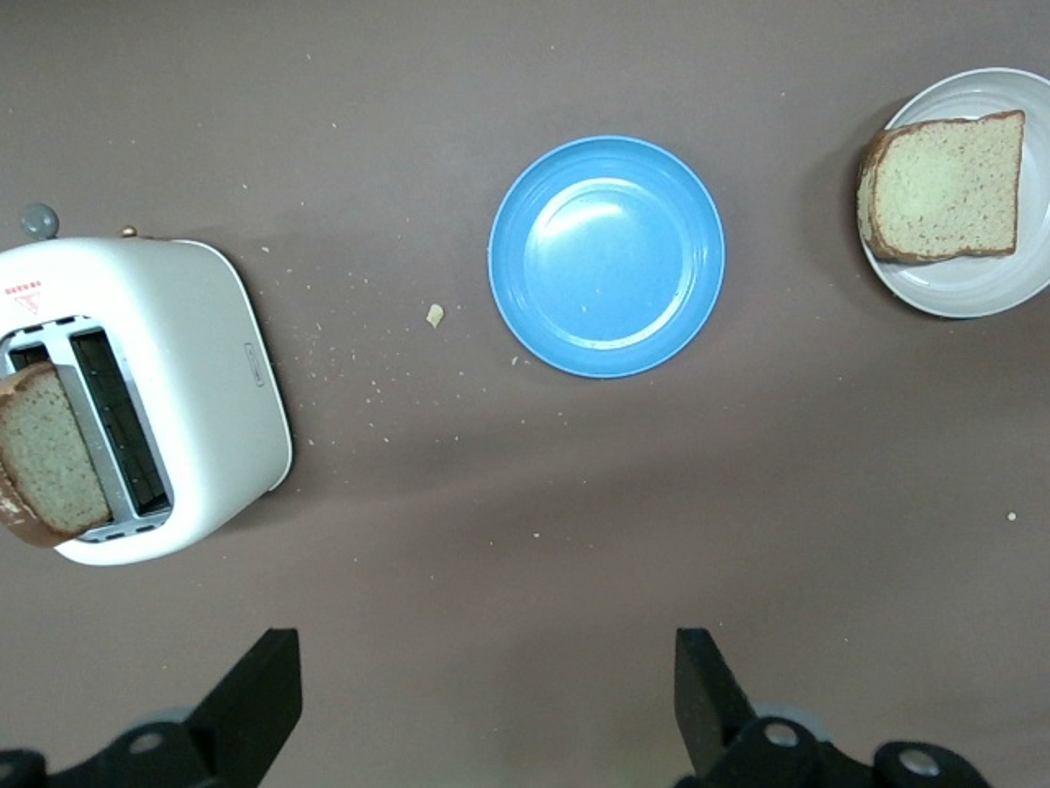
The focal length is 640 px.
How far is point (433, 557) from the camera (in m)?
0.612
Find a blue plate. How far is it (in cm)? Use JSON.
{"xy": [607, 245], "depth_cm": 54.6}
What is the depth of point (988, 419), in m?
0.584
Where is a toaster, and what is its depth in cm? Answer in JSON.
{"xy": [143, 320], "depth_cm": 41.1}
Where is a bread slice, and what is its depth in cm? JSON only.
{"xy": [939, 179], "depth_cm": 51.1}
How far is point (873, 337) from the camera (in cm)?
57.0
